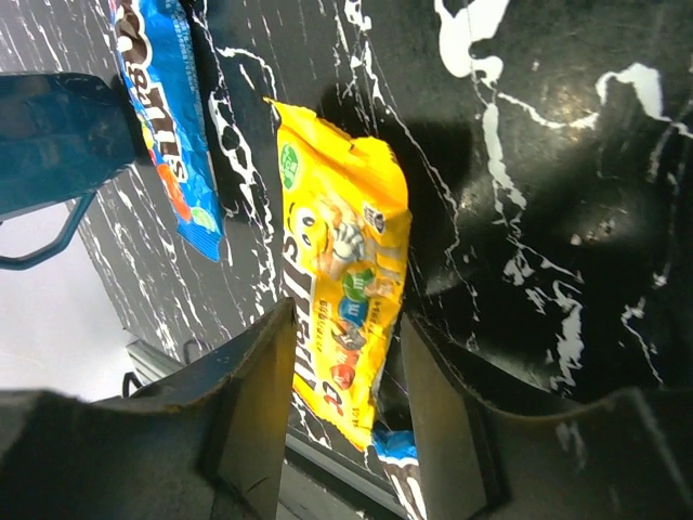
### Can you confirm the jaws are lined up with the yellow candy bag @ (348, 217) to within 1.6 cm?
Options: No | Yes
No

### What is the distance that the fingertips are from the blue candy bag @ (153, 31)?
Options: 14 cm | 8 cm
14 cm

